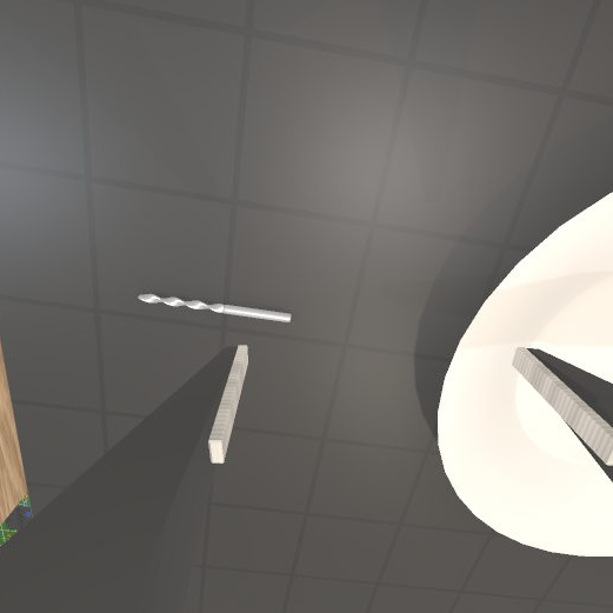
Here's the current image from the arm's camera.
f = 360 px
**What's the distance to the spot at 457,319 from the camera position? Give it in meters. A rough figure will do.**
roughly 0.15m

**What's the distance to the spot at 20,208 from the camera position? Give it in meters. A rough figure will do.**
roughly 0.13m

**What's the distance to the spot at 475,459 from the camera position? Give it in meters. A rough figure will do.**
roughly 0.16m

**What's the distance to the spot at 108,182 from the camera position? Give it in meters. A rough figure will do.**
roughly 0.13m

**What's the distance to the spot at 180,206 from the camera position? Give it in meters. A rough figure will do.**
roughly 0.13m

